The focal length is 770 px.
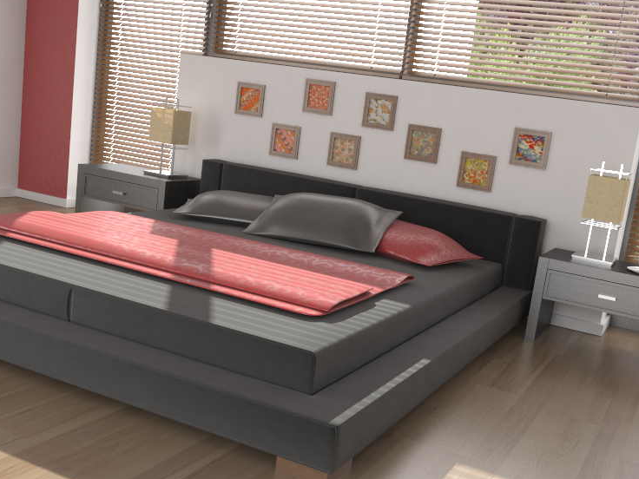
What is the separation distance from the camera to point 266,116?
15.9ft

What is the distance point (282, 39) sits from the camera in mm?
5080

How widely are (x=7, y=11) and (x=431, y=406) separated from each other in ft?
14.9

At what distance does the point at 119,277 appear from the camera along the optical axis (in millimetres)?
2770

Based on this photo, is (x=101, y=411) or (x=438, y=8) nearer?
(x=101, y=411)

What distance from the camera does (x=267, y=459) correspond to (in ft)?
7.16

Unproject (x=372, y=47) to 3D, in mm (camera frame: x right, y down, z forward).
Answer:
(336, -1202, 4838)

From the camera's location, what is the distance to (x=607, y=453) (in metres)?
2.48

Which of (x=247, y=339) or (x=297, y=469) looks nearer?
(x=297, y=469)

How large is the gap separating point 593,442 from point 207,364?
1.33m

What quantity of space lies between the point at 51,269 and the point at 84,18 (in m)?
3.44

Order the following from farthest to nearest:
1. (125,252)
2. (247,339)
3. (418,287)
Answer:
(418,287), (125,252), (247,339)

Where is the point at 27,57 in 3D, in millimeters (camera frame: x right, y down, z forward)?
(-2153, -1342, 5882)

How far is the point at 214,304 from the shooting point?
2.57m

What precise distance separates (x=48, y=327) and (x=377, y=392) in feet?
3.54

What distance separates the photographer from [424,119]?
437 cm

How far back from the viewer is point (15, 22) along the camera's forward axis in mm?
5774

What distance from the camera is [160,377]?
88.9 inches

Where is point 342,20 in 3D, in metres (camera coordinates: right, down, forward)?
(0.15, -1.37, 4.84)

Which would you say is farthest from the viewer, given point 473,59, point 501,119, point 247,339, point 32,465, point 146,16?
point 146,16

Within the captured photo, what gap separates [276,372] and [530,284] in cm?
214

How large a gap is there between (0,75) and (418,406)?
14.5ft

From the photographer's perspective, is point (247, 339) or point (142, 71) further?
point (142, 71)
